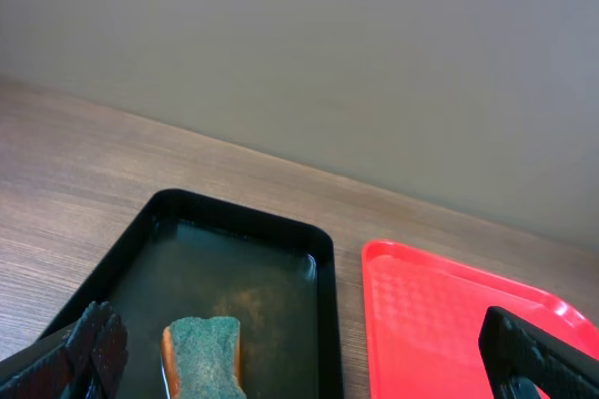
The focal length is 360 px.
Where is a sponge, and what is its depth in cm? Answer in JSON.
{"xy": [204, 355], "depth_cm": 23.7}
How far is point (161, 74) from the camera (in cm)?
56.8
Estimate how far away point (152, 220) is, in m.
0.358
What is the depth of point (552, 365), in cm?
6.9
